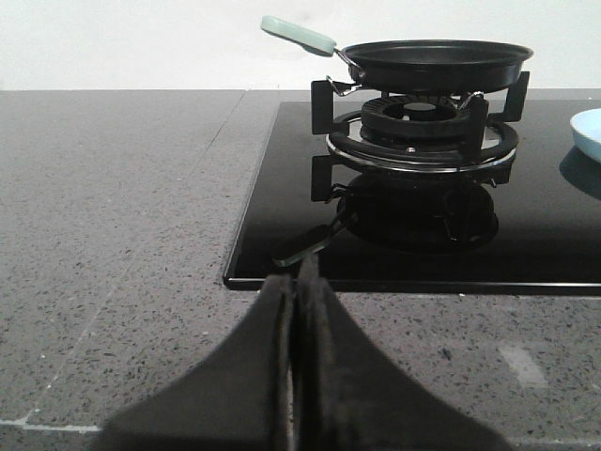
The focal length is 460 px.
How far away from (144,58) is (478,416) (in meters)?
0.675

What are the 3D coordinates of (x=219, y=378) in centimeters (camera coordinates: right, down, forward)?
(-1.2, 2.6, 7.0)

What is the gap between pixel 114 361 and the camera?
20.5cm

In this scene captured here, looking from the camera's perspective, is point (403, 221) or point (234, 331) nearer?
point (234, 331)

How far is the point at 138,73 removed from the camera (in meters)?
0.709

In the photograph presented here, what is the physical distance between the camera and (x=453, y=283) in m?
0.248

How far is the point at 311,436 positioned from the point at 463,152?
339 millimetres

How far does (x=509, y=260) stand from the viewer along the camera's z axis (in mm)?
265

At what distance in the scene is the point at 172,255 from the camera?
0.283m

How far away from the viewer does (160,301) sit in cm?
24.2

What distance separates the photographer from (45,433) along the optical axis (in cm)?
17.3

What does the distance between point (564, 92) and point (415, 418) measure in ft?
2.440

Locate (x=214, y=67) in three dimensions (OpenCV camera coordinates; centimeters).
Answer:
(-13.2, -20.9, 70.3)

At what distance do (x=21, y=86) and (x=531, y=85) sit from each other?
78.3cm

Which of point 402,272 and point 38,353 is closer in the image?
point 38,353

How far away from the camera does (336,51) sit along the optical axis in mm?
392

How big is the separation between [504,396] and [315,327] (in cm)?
13.1

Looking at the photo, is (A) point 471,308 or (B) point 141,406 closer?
(B) point 141,406

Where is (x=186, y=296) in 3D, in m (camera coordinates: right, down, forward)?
(-0.061, 0.049, 0.246)

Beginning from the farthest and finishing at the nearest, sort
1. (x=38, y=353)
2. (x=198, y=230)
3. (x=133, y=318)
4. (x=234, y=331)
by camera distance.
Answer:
(x=198, y=230) → (x=133, y=318) → (x=38, y=353) → (x=234, y=331)

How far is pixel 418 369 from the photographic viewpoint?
7.81 inches

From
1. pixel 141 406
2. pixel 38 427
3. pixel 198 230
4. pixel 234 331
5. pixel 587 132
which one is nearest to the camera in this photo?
pixel 141 406

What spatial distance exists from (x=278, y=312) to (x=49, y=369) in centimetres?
15.4
